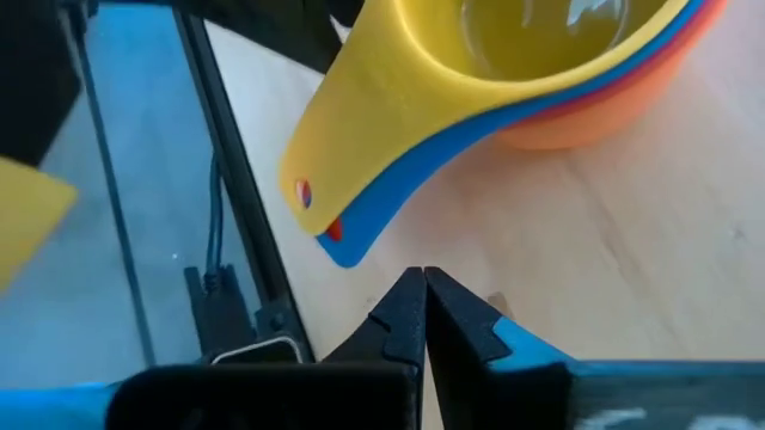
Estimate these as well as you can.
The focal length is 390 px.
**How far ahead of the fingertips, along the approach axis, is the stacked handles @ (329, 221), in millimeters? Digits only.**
19

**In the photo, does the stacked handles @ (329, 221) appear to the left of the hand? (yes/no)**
Yes.

